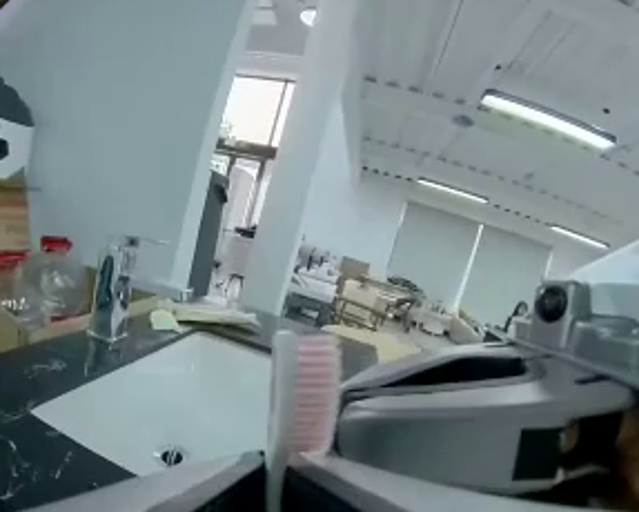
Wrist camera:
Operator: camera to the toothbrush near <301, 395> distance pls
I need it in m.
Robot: 0.088m
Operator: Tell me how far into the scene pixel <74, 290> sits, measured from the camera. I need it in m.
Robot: 1.042m
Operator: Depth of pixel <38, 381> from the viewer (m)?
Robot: 0.291m
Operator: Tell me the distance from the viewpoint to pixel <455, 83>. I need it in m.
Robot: 3.040m
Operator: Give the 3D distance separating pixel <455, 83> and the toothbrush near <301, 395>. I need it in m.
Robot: 3.658m
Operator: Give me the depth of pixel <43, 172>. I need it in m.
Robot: 1.160m
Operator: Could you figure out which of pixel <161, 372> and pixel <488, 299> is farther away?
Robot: pixel <488, 299>
